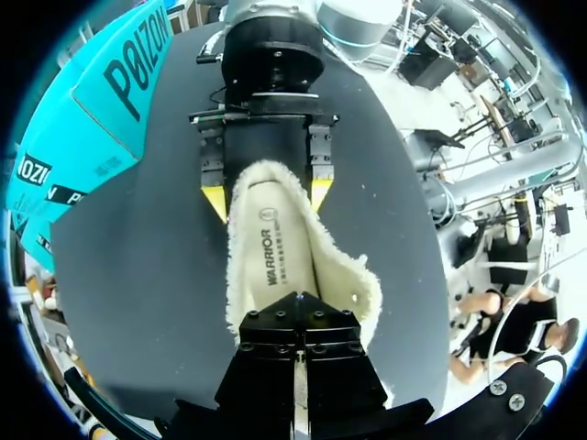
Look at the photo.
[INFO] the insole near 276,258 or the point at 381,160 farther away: The point at 381,160.
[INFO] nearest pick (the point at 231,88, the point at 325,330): The point at 325,330.
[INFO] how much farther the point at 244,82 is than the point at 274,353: 6 cm.
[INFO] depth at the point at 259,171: 16 cm.
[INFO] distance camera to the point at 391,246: 23 cm.
